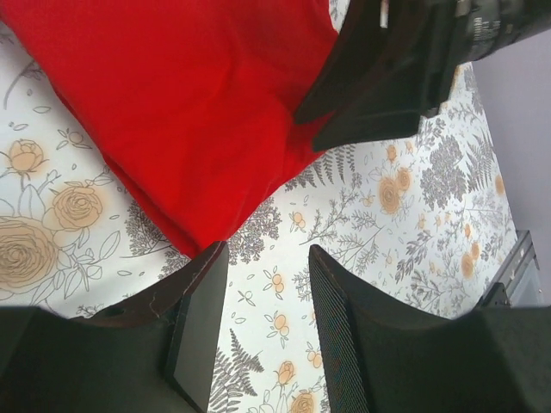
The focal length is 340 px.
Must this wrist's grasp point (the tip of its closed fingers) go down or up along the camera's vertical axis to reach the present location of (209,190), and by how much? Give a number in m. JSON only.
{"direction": "up", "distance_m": 0.030}

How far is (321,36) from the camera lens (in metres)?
0.314

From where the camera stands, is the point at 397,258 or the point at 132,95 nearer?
the point at 132,95

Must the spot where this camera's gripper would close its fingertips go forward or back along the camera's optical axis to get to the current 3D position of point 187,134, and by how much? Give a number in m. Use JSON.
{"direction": "forward", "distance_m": 0.082}

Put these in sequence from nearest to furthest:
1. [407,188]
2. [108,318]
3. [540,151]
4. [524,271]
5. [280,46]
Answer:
[108,318] < [280,46] < [407,188] < [540,151] < [524,271]

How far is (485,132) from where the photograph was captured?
0.615 meters

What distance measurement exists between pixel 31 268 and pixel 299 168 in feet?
0.661

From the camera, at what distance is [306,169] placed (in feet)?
1.079

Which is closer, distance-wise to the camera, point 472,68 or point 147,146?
point 147,146

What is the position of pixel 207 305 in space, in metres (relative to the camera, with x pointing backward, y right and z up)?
(-0.105, -0.019, -0.030)

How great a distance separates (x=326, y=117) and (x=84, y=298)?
227mm

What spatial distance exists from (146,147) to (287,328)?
0.191 meters

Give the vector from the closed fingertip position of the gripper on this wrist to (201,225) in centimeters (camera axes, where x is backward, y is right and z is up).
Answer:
(-6.5, -4.2, 0.8)

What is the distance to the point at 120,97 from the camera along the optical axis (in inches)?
8.18

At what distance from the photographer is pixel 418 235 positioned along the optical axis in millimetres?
442

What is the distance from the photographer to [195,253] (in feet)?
0.733

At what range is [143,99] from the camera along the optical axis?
0.711ft

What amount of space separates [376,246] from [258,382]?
0.650ft

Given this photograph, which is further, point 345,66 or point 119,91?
point 345,66

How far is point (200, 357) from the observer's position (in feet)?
0.310

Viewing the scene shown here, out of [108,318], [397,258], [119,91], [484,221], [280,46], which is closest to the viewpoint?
[108,318]

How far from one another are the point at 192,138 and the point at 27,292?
13.4 cm

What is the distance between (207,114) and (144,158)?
2.35 inches

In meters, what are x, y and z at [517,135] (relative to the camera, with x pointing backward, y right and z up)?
(-0.629, 0.470, 0.140)

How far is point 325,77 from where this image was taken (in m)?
0.258

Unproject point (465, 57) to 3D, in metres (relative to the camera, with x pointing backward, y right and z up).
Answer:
(-0.227, 0.134, 0.104)

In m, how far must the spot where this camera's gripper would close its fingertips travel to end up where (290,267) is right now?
0.161
